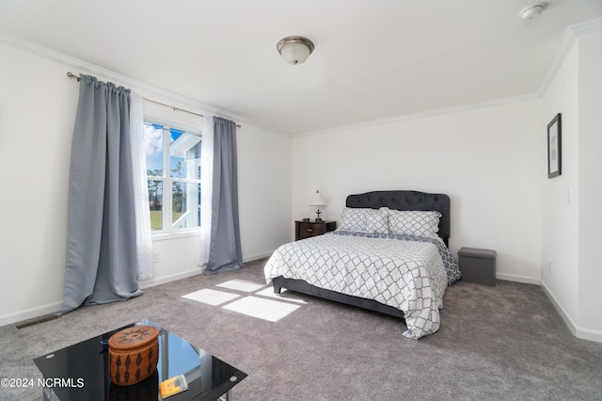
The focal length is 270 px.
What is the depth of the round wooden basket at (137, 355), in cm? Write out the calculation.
Opposite edges: (133, 325), (133, 385)
Actual size ≈ 25.0 cm
Size in the image = 385 − 325 = 60 px
Distance from the camera = focal length × actual size ÷ size in the image = 270 × 25.0 ÷ 60 = 112.5 cm
